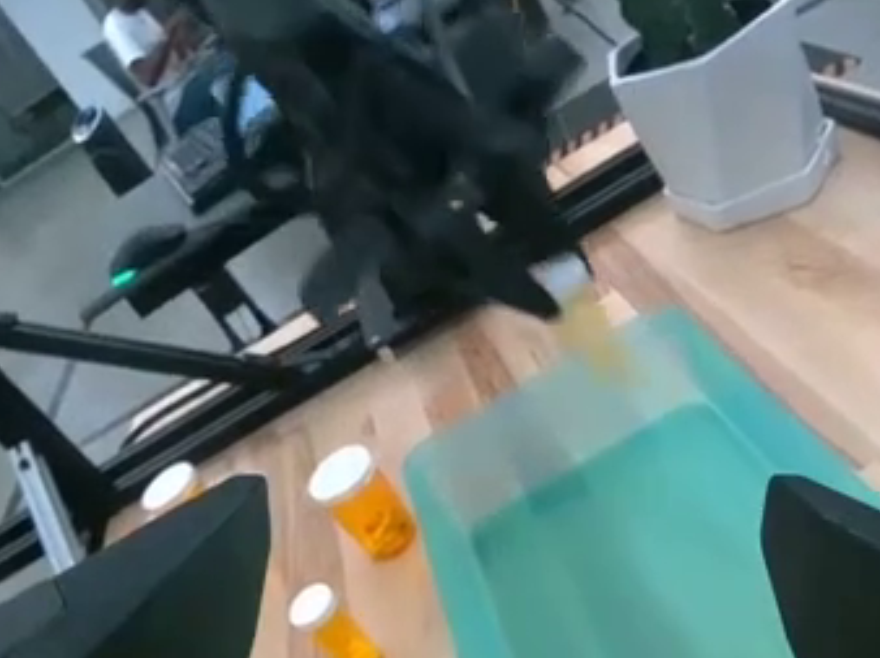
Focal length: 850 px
**If a right-to-left scan line sweeps across the photo, does it pass the gripper after or before the small bottle at (321,617)? Format: JSON**
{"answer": "before"}

**If detections are sorted by top-left-origin y in ascending order, which comes first, the small bottle at (321,617) or the white cap at (344,472)? Format: JSON**
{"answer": "the white cap"}

